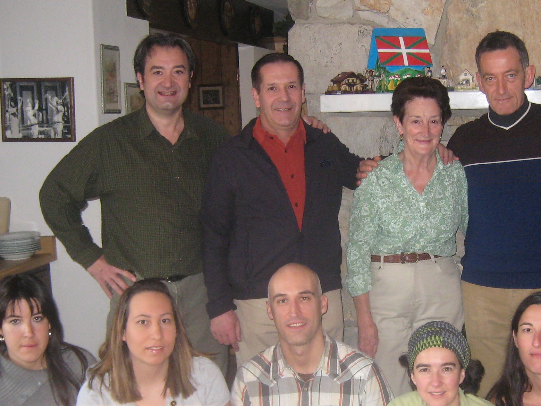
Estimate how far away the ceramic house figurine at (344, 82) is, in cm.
288.5
